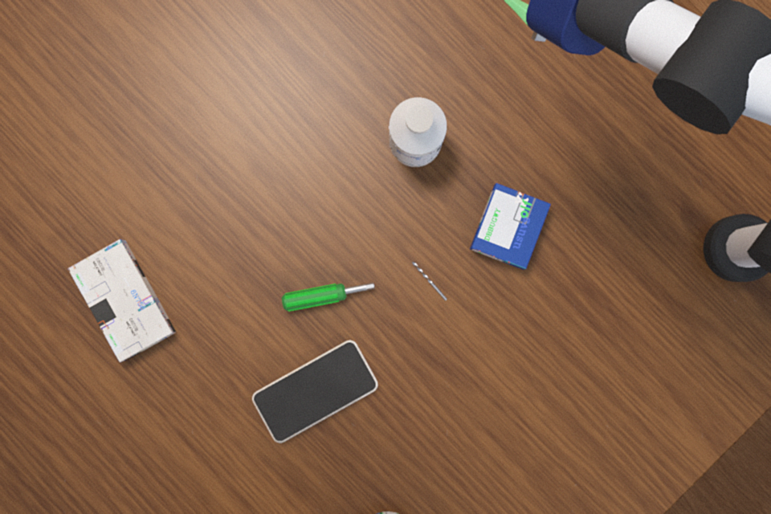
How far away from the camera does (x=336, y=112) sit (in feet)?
3.818

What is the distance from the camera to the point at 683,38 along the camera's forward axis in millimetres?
644

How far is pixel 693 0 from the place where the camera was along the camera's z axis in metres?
2.023

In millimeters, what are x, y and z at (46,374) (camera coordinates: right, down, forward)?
(-419, 146, 1151)

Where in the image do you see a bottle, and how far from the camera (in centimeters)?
(417, 132), 101.6 centimeters

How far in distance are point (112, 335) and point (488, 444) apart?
0.478 metres

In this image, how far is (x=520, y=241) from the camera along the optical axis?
113.0cm

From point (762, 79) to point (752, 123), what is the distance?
1.923 ft

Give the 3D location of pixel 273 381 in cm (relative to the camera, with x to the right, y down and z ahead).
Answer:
(-13.8, 15.4, 114.8)

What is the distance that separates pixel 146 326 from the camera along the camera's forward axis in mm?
1128

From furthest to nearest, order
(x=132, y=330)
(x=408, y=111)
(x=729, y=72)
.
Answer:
(x=132, y=330), (x=408, y=111), (x=729, y=72)

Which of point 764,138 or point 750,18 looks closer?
point 750,18

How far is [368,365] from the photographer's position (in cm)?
114.7

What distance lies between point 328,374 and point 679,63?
641mm

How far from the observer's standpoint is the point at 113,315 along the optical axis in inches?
44.42

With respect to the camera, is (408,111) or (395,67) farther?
(395,67)

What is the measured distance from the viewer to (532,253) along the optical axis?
113.0 centimetres

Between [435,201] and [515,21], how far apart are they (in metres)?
0.248
